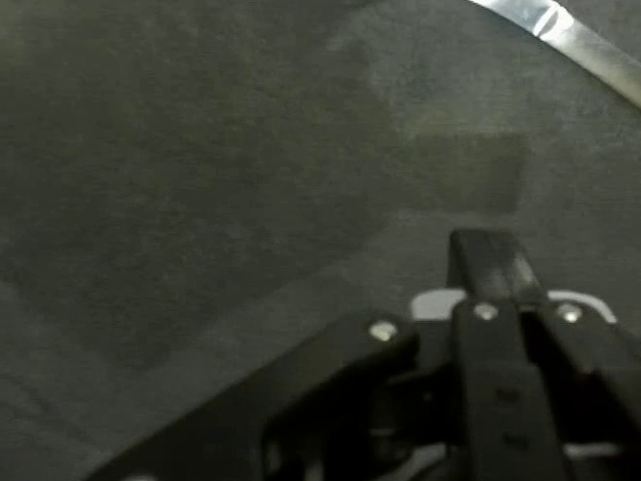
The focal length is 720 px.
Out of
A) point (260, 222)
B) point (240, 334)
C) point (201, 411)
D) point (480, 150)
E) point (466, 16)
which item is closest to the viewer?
point (201, 411)

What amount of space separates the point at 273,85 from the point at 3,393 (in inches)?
6.84

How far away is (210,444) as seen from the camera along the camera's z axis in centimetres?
9.5

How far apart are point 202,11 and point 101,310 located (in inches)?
4.75

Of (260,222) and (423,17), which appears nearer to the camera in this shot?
(423,17)

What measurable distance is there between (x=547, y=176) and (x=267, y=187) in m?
0.093

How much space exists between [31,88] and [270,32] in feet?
0.258

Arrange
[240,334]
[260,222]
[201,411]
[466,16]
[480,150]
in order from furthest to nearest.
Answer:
[240,334]
[260,222]
[480,150]
[466,16]
[201,411]

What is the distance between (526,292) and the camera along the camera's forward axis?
136 mm

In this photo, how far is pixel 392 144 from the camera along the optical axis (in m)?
0.229

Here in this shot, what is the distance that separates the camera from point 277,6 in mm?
209

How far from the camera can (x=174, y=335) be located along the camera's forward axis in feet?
0.905

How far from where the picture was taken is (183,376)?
28.6 centimetres

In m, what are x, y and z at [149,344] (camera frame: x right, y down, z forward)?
(-0.065, 0.040, 0.279)

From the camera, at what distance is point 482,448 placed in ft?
0.283

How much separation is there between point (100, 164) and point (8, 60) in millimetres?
42

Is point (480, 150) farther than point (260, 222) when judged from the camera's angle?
No

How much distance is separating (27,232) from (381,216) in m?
0.124

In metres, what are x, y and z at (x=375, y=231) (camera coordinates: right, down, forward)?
(0.019, -0.003, 0.246)

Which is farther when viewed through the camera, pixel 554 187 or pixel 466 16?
pixel 554 187

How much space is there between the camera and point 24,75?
0.227 meters

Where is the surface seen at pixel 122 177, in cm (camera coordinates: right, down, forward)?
(-6.6, -2.1, 24.3)

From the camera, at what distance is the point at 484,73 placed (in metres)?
0.215
